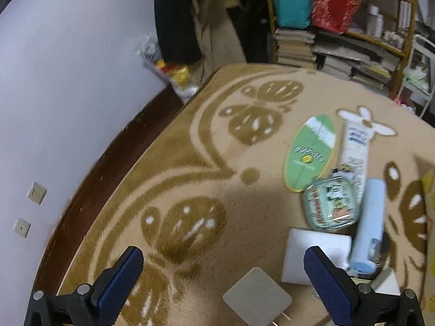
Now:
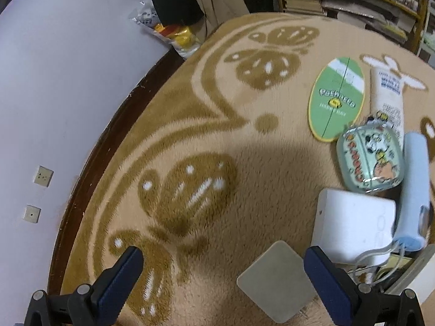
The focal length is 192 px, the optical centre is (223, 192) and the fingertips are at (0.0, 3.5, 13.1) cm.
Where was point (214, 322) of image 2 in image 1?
out of view
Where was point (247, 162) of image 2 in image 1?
[233, 207]
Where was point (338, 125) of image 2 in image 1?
[307, 178]
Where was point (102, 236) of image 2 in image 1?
[104, 259]
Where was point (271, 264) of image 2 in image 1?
[250, 285]
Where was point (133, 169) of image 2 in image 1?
[136, 204]
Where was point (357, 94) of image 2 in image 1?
[327, 150]
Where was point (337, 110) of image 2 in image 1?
[308, 165]
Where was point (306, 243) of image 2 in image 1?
[277, 269]
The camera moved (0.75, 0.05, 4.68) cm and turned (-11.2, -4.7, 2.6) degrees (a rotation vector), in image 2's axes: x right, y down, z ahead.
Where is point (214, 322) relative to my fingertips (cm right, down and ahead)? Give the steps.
Same point in image 1: out of view, so can't triangulate
Depth ≈ 13.8 cm
Right of the camera ≈ -0.8 cm
Down from the camera ≈ 11.3 cm
From the fingertips = (right, down, depth) - fingertips = (-0.8, 11.3, 13.8) - (0.0, 3.5, 13.1) = (-0.8, 7.8, 0.7) cm
Would closing now pinch that exact spot? no
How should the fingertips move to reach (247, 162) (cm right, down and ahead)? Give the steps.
Same point in image 1: (233, 207)
Lens distortion: small
Corrected for the turn = (233, 207) rotated by (11.2, 4.7, -2.6) degrees = (249, 168)
Disparity in y = 168 - 162 = 6 px, too small to triangulate
Depth ≈ 16.9 cm
Right of the camera = (x - centre x) · depth / focal length = (247 - 223) · 16.9 / 192 = 2.1 cm
Down from the camera = (y - centre y) · depth / focal length = (162 - 192) · 16.9 / 192 = -2.6 cm
From the fingertips = (right, down, depth) - fingertips = (2.1, -2.6, 16.9) - (0.0, 3.5, 13.1) = (2.1, -6.1, 3.8) cm
Would closing now pinch that exact spot? no
